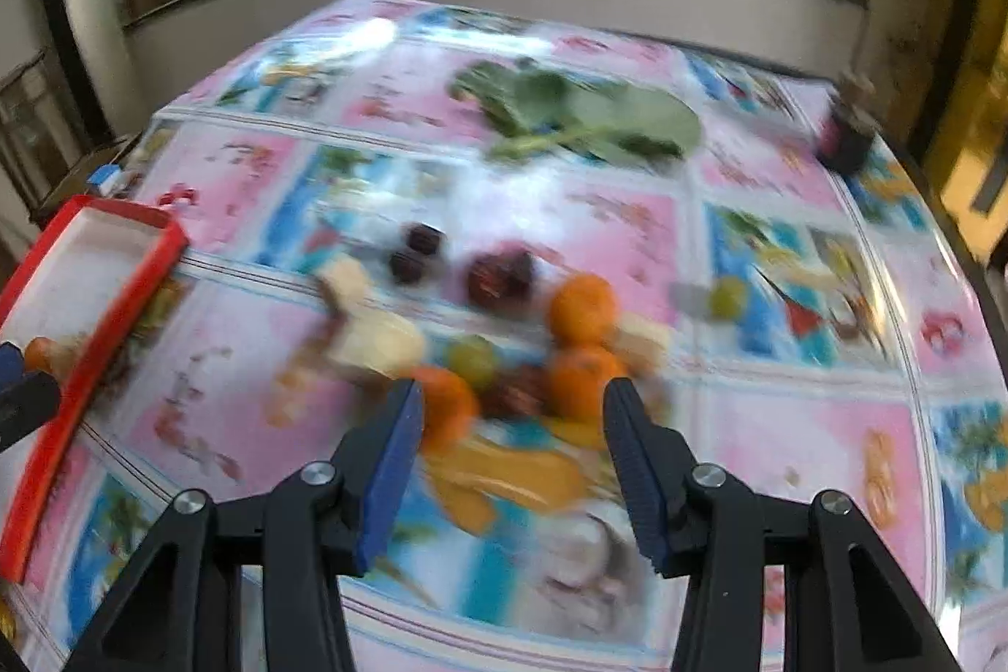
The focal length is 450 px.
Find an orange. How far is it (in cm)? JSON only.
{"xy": [447, 405], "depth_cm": 16.8}
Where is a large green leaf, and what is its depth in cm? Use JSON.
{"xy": [589, 118], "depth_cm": 34.6}
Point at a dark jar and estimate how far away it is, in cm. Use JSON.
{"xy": [845, 140], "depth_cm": 29.7}
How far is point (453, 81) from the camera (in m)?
0.370
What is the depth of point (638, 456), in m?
0.088
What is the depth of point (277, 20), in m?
1.193
